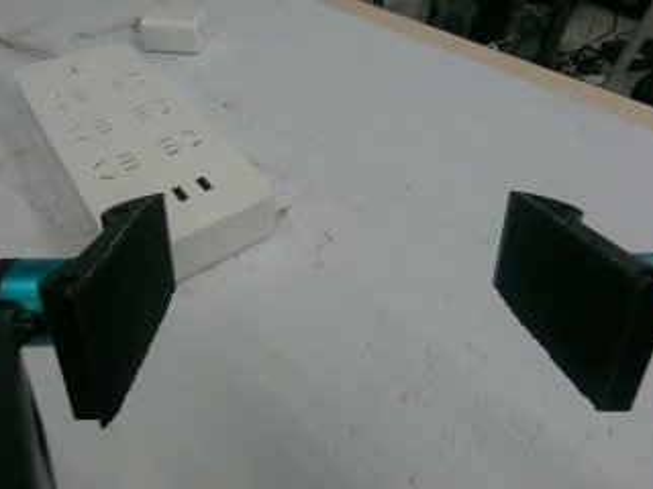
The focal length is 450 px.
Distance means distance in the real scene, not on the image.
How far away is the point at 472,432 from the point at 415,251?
0.099 meters

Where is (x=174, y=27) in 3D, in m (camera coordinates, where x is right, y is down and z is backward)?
(-0.130, -0.186, -0.369)

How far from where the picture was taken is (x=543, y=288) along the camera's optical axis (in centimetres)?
9.8

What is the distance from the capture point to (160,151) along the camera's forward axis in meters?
0.249

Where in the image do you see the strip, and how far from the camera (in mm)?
[139,143], 253 mm

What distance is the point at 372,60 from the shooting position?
39.9 cm

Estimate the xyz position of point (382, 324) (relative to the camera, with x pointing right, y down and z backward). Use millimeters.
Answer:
(27, 39, -220)

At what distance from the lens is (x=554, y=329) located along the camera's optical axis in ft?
0.313

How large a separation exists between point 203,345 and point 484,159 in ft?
0.739

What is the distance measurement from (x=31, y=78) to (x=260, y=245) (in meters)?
0.208

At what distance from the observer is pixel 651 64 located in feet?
5.779

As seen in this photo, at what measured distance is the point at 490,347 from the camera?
0.216 meters

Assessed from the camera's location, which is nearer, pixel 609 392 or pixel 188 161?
pixel 609 392

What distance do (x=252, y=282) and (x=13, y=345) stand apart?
0.559ft

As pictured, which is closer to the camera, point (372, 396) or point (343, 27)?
point (372, 396)

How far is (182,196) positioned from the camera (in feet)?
0.742

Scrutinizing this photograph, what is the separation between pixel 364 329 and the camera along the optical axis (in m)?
0.218

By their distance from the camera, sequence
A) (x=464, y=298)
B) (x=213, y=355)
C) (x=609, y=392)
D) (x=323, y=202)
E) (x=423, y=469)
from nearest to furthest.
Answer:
1. (x=609, y=392)
2. (x=423, y=469)
3. (x=213, y=355)
4. (x=464, y=298)
5. (x=323, y=202)
